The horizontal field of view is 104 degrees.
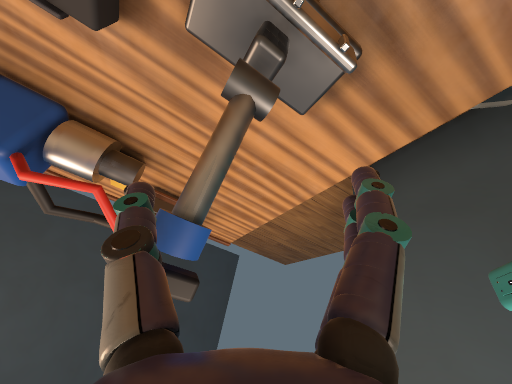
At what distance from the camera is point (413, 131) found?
370 mm

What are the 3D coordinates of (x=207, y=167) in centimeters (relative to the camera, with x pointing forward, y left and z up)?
(15.8, 3.8, 1.9)

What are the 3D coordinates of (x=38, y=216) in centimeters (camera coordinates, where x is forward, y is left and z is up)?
(232.9, 254.1, -28.6)

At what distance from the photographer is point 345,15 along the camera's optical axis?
0.861 ft

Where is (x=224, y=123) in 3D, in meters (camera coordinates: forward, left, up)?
(0.167, 0.026, 0.058)

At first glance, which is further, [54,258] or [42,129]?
[54,258]

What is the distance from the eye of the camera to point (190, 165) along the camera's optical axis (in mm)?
573

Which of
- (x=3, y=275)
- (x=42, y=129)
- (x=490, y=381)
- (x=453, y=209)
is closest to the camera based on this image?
(x=42, y=129)

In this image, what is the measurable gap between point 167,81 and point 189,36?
0.099 meters

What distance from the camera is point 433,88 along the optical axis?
309mm

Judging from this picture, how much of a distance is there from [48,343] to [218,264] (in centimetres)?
192.0

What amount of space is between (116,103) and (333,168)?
520mm

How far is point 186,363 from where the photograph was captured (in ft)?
0.127

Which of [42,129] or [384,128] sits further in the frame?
[42,129]

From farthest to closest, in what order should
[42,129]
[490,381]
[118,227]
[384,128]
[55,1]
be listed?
[490,381], [42,129], [384,128], [55,1], [118,227]

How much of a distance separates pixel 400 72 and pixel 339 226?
76.74 inches

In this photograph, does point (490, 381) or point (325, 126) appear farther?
point (490, 381)

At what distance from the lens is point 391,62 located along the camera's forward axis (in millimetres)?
293

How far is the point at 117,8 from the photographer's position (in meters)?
0.295

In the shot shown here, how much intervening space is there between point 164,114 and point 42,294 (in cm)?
289.5

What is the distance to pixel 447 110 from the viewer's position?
0.330 meters

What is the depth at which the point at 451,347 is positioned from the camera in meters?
0.681

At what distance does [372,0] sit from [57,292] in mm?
3253
